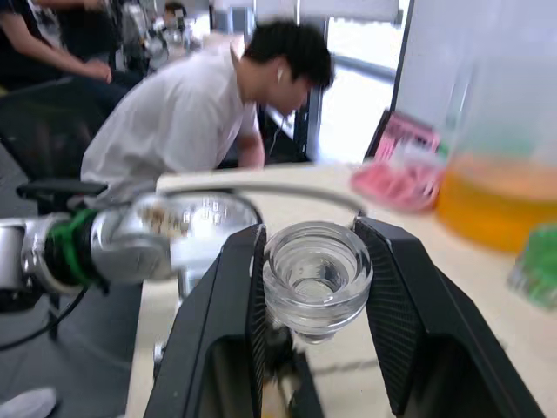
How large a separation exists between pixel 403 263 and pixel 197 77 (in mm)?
930

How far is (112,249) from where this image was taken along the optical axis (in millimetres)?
238

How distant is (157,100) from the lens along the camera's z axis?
0.916m

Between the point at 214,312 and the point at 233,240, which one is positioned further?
the point at 233,240

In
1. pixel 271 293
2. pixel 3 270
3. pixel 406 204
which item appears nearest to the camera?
pixel 271 293

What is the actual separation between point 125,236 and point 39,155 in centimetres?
102.5

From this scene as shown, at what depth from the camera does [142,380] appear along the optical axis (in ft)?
0.970

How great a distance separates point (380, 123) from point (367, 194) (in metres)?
0.672

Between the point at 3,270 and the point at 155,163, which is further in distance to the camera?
the point at 155,163

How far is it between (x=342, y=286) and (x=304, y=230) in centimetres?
1.9

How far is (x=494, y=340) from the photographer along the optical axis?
59 mm

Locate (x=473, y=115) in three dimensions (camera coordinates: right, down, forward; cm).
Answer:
(26.6, -12.4, 46.4)

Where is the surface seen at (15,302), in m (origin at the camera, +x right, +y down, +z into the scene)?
(-0.199, 0.073, 0.252)

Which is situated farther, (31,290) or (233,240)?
(31,290)

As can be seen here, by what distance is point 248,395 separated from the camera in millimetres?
63

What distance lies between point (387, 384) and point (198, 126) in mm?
887

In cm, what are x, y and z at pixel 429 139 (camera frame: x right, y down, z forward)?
(43.5, -19.1, 98.6)

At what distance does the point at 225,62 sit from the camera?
93.4 centimetres

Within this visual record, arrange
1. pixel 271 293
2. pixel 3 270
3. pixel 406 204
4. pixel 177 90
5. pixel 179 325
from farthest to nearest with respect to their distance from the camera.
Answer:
pixel 177 90 → pixel 406 204 → pixel 3 270 → pixel 271 293 → pixel 179 325

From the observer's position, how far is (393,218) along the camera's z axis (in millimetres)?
556

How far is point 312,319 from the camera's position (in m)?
0.080

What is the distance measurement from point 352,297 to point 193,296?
3.6 cm

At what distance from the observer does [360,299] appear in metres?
0.080
